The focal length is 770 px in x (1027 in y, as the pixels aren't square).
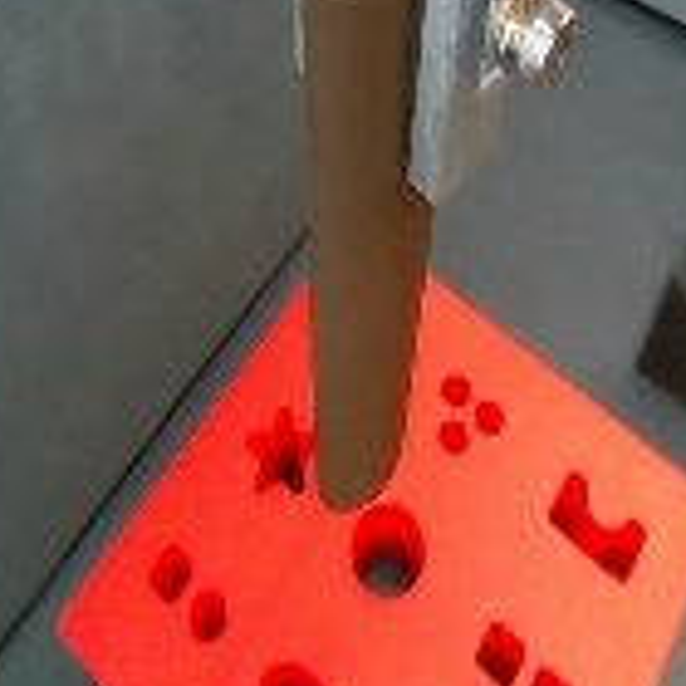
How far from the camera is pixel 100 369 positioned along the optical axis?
16.89 inches

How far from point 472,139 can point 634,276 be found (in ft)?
1.301

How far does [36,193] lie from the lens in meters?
0.405

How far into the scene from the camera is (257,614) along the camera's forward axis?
1.183 feet

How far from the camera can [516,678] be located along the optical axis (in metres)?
0.345

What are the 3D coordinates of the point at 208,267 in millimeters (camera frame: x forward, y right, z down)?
(464, -81, -35)

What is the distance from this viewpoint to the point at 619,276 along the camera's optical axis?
49.1 cm

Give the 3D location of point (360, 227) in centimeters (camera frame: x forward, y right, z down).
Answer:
(14.4, 0.3, -1.6)

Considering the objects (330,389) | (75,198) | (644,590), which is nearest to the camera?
(330,389)

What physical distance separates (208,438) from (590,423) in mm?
194

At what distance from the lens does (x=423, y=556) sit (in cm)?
37.5

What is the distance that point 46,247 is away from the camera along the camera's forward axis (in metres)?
0.409

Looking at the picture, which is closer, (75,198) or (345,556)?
(345,556)

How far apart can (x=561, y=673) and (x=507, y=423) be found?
0.093 metres

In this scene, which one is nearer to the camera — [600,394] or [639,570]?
[639,570]

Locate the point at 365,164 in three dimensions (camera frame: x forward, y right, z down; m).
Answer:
(0.133, 0.004, -0.024)

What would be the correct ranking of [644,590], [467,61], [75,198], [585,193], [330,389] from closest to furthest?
[467,61] < [330,389] < [644,590] < [75,198] < [585,193]

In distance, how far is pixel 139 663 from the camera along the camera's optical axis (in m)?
0.354

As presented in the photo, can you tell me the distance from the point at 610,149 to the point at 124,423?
35.3 centimetres

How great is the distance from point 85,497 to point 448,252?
0.815 feet

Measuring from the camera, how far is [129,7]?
430 millimetres

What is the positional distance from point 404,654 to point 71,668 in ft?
0.578
